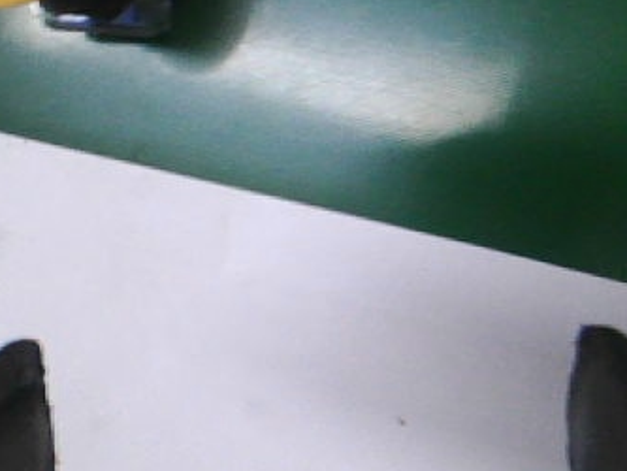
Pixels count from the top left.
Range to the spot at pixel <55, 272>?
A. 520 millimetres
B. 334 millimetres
B
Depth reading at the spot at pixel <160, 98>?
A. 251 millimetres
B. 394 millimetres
A
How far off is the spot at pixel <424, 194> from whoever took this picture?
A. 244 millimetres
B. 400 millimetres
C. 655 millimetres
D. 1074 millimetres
A
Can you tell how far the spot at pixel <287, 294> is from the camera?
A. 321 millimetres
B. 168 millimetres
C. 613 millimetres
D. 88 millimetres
A
